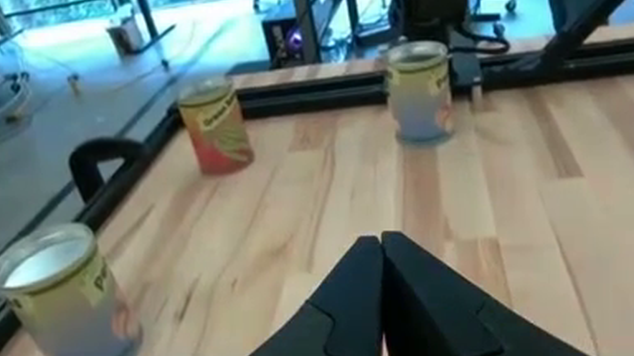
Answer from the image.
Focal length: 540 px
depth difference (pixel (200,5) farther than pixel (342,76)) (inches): 150.1
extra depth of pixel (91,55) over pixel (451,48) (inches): 150.1
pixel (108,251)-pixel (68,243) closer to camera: pixel (68,243)
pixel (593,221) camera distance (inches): 16.9
